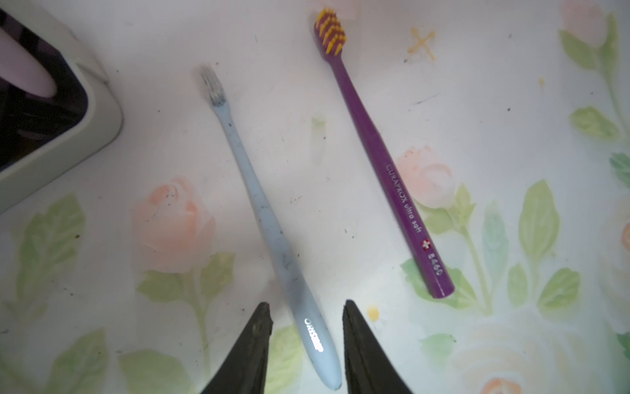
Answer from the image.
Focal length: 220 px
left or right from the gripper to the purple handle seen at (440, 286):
Right
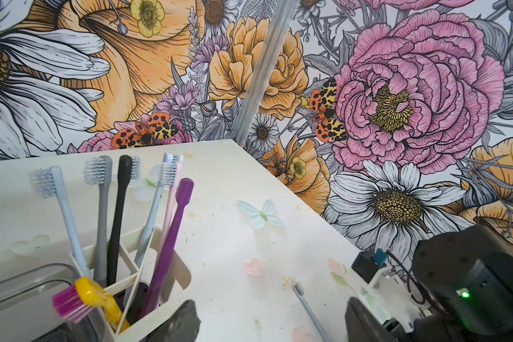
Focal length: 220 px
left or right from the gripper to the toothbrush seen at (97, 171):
Left
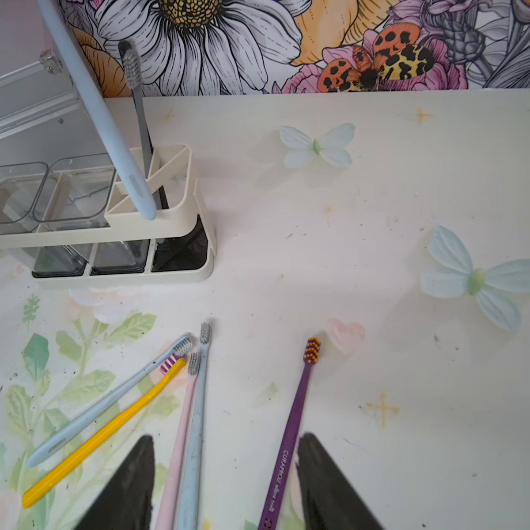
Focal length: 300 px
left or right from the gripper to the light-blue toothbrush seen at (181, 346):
Left
